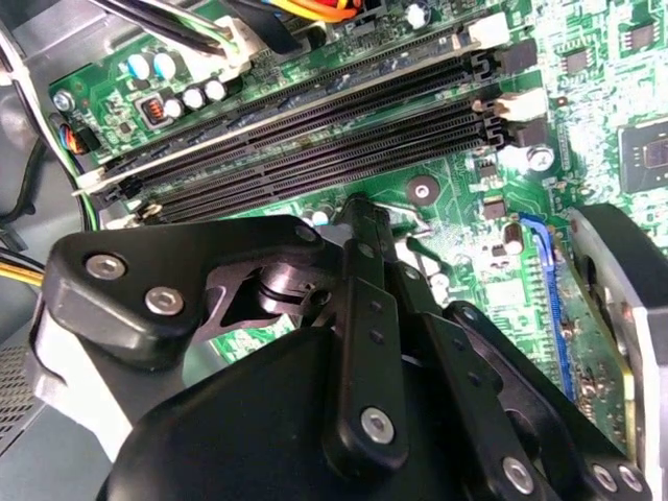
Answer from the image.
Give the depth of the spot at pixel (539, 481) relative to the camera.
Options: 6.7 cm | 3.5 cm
6.7 cm
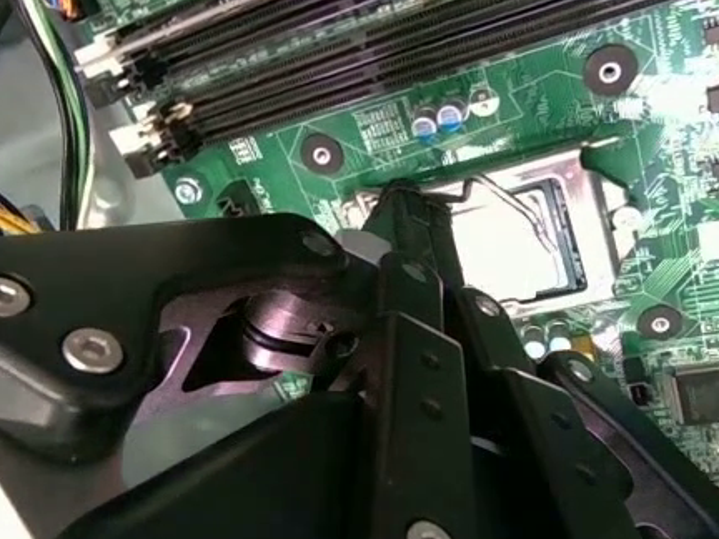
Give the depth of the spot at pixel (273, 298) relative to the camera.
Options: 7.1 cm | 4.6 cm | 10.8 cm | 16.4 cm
10.8 cm
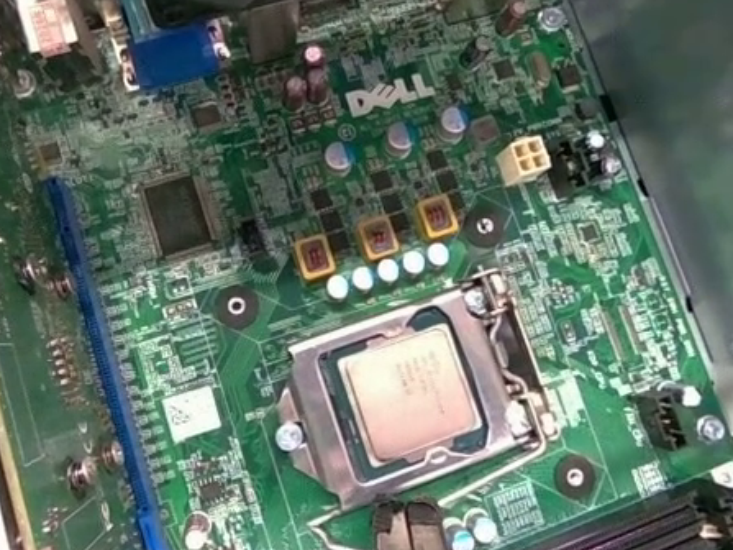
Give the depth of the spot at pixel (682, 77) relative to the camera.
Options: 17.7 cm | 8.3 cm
17.7 cm
